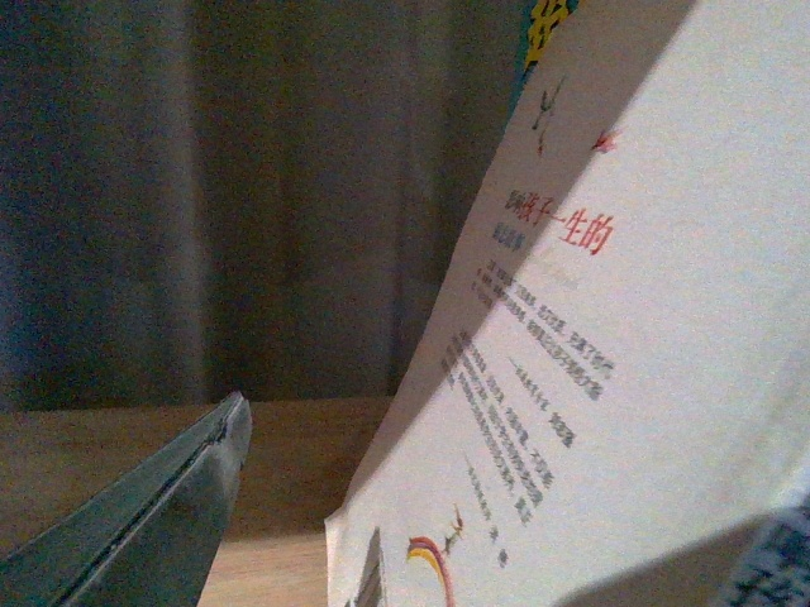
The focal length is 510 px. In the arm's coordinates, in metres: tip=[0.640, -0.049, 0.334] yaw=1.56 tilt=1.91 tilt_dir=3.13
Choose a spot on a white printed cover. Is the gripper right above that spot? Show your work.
White printed cover: at (608, 316)
Where the gripper would land: (442, 548)
Offset right in the picture: about 0.024 m
Offset up in the picture: about -0.015 m (measured in the arm's xy plane; from this camera angle, the point appears above the landing spot)
Picture right, in the arm's axes = (cos(yaw), sin(yaw)) = (cos(1.56), sin(1.56)) = (0.011, 1.000)
Picture up, in the arm's axes = (-sin(yaw), cos(yaw)) = (-1.000, 0.011)
Move = offset right * picture right + offset up * picture up = 0.024 * (0.011, 1.000) + (-0.015) * (-1.000, 0.011) = (0.015, 0.024) m
New position = tip + move = (0.640, -0.049) + (0.015, 0.024) = (0.655, -0.025) m
Length of the move = sqrt(0.015^2 + 0.024^2) = 0.028 m
Lined up (within 0.02 m)? 0.028 >= 0.02, so no
